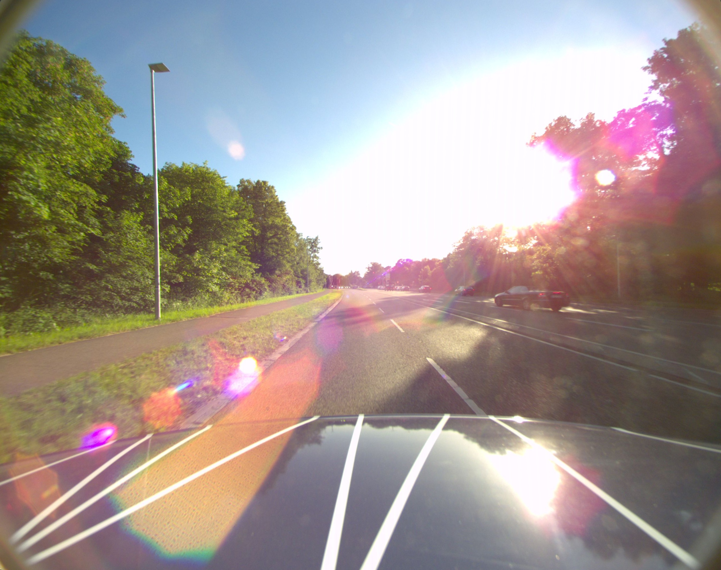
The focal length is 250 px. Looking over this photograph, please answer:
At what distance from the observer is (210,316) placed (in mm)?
13066

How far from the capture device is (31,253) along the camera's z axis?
25.6 ft

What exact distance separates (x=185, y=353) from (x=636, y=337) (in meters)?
12.1

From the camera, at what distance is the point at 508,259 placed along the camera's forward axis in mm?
52114

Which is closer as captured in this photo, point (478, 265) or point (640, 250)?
point (640, 250)

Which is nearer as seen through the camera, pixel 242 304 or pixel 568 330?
pixel 568 330

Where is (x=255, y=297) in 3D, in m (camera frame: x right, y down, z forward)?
(-9.52, 0.91, 22.68)

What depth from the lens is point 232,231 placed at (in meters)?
24.6

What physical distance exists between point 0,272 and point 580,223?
37.5 meters

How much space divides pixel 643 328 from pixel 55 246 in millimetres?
19030

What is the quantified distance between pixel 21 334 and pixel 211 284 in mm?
7869

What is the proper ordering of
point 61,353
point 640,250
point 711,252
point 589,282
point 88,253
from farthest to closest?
point 589,282 > point 640,250 > point 711,252 > point 88,253 > point 61,353

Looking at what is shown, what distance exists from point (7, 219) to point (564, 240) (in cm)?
3621

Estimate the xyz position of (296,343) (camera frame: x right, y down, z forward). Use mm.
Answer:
(-1982, 1673, 7653)

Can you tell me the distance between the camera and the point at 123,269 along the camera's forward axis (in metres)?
10.6

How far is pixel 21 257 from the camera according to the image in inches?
292

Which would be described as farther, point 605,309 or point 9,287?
point 605,309

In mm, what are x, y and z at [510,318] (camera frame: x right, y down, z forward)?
(6461, 1338, 11053)

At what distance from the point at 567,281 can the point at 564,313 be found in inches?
837

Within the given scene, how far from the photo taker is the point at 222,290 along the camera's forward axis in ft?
57.8

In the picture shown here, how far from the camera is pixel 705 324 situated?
932 cm

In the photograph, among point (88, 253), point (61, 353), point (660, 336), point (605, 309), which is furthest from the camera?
point (605, 309)

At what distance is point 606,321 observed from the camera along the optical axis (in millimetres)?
10044
